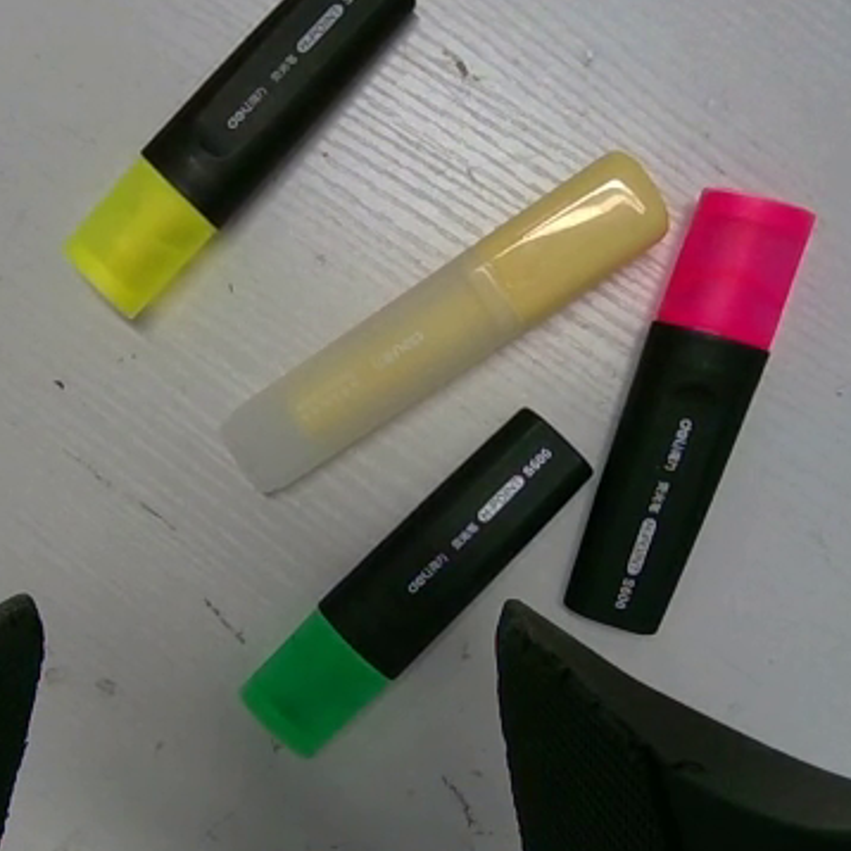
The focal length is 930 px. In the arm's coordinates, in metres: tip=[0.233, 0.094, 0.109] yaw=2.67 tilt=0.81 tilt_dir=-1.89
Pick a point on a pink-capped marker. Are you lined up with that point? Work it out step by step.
Pink-capped marker: pixel (745, 241)
Going straight down, the gripper lands at: (340, 544)
Error right in the picture: about 0.093 m
Error up in the picture: about 0.073 m
Picture right, in the arm's axes = (cos(yaw), sin(yaw)) = (cos(2.67), sin(2.67)) = (-0.891, 0.454)
Picture up, in the arm's axes = (-sin(yaw), cos(yaw)) = (-0.454, -0.891)
Move = error right * picture right + error up * picture up = 0.093 * (-0.891, 0.454) + 0.073 * (-0.454, -0.891) = (-0.116, -0.023) m
Target = tip + move = (0.233, 0.094) + (-0.116, -0.023) = (0.117, 0.071) m
Distance to move = sqrt((-0.116)^2 + (-0.023)^2) = 0.118 m
Lined up (within 0.02 m)? 0.118 >= 0.02, so no
